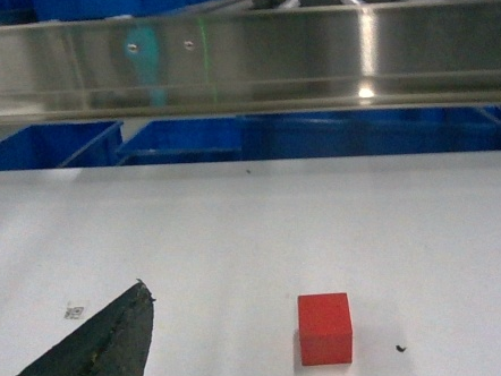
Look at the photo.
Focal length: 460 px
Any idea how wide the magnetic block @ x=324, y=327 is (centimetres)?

3.6 cm

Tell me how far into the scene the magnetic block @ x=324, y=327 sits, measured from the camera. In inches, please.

11.8 in

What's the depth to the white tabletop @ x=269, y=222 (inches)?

18.0 in

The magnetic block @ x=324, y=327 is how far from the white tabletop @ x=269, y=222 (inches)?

6.9 in

